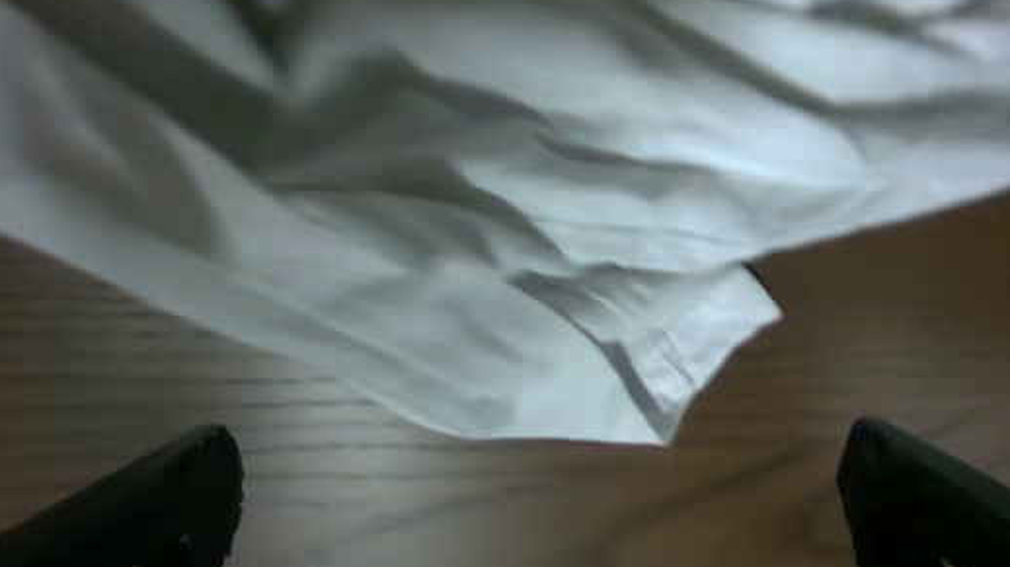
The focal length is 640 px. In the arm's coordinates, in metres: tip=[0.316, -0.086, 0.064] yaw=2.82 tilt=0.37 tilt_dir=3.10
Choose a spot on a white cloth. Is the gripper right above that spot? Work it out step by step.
White cloth: at (433, 149)
Where the gripper would land: (419, 266)
Error right in the picture: about 0.005 m
Error up in the picture: about 0.030 m
Picture right, in the arm's axes = (cos(yaw), sin(yaw)) = (cos(2.82), sin(2.82)) = (-0.949, 0.316)
Picture up, in the arm's axes = (-sin(yaw), cos(yaw)) = (-0.316, -0.949)
Move = error right * picture right + error up * picture up = 0.005 * (-0.949, 0.316) + 0.030 * (-0.316, -0.949) = (-0.014, -0.027) m
New position = tip + move = (0.316, -0.086) + (-0.014, -0.027) = (0.302, -0.113) m
Distance to move = sqrt((-0.014)^2 + (-0.027)^2) = 0.030 m
Lined up (within 0.02 m)? 0.030 >= 0.02, so no
